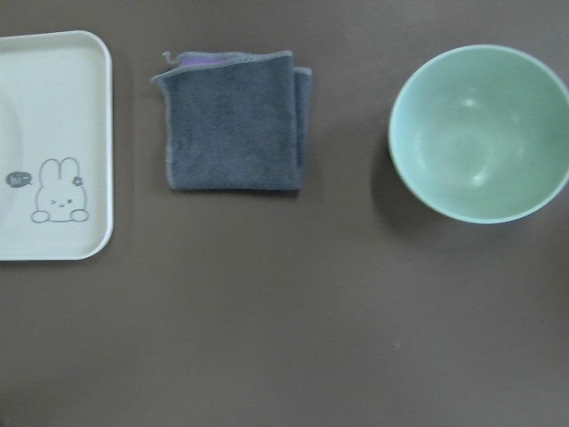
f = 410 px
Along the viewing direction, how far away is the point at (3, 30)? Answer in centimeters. 42.2 cm
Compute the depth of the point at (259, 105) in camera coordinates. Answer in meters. 0.377 m
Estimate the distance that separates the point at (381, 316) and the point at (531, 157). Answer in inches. 7.1 in
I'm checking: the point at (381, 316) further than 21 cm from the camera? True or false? true
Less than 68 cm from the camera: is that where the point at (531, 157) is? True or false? true
